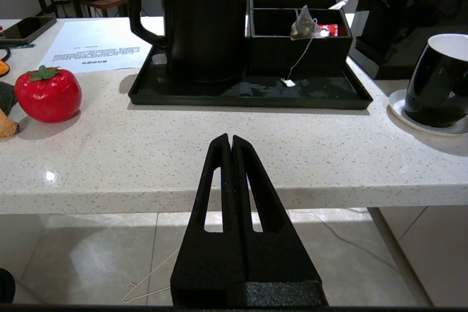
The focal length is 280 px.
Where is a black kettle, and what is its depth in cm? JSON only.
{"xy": [206, 38], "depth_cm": 42.4}
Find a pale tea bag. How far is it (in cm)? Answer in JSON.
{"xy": [304, 24], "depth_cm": 45.4}
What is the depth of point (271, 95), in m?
0.43
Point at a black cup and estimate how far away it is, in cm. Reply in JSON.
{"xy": [444, 79], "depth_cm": 34.3}
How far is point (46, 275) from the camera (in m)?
1.07
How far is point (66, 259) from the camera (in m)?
1.11
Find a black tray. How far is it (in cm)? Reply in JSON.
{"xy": [249, 92], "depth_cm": 43.8}
